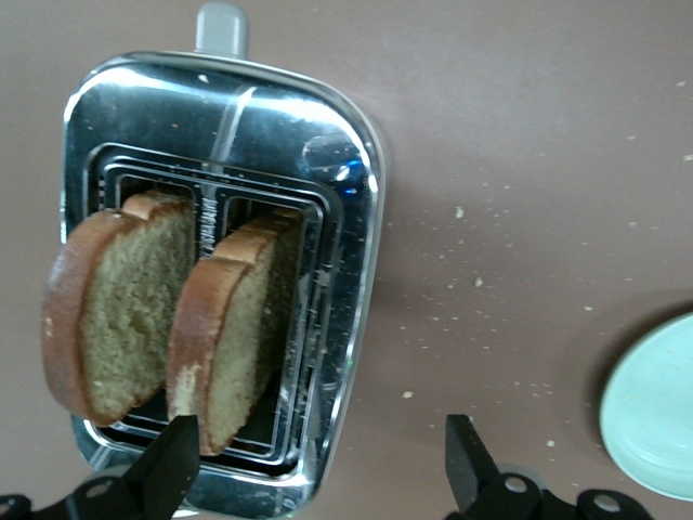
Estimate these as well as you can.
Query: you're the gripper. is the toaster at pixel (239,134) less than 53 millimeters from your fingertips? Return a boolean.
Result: false
